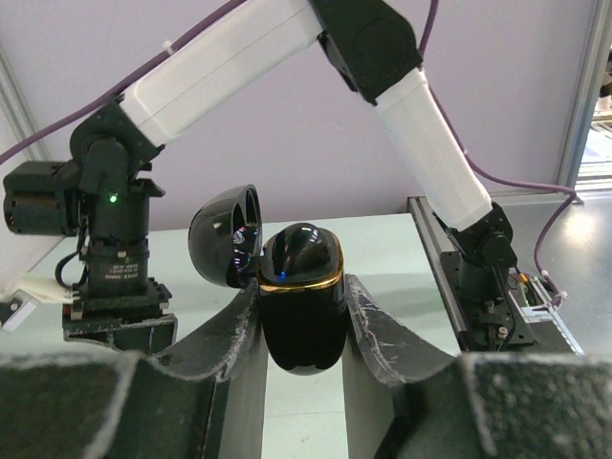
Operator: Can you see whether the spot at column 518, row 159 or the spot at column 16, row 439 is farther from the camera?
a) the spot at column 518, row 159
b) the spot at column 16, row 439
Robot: a) the spot at column 518, row 159
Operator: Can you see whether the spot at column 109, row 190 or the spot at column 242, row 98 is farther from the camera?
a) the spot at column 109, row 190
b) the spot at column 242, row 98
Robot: b) the spot at column 242, row 98
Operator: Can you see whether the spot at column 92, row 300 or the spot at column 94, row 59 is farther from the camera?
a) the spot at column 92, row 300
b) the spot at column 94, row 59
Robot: b) the spot at column 94, row 59
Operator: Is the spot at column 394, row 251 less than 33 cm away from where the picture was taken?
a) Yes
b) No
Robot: b) No
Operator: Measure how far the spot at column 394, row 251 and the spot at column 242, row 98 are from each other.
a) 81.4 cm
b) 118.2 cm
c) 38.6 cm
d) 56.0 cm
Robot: c) 38.6 cm
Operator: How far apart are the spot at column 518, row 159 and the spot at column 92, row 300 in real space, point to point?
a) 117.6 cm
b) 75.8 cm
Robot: b) 75.8 cm
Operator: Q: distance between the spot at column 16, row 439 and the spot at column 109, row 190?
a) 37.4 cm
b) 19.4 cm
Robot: a) 37.4 cm
